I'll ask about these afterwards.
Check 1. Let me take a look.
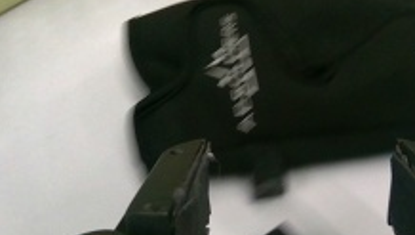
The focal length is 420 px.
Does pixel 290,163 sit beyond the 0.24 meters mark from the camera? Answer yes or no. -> No
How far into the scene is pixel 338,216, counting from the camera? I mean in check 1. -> Roughly 0.143 meters from the viewpoint.
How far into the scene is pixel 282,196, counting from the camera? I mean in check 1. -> Depth: 0.153 meters.
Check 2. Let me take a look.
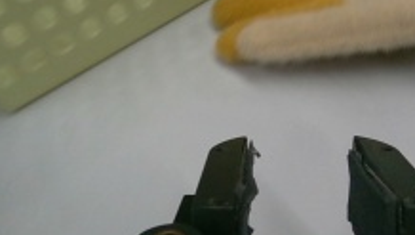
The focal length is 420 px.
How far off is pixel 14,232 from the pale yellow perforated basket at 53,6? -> Roughly 0.099 meters.
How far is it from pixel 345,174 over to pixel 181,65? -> 0.101 meters
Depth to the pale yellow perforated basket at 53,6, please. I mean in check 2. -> The depth is 0.199 meters.
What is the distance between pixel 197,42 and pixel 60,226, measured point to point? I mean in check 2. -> They're about 0.111 meters apart.
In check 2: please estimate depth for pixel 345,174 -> 0.158 meters from the camera.
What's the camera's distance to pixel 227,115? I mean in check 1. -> Depth: 0.154 meters.
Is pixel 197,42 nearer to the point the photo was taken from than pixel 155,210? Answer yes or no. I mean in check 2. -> No
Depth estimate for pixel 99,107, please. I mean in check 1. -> It's 0.196 meters away.
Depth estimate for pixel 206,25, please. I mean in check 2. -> 0.230 meters, roughly.
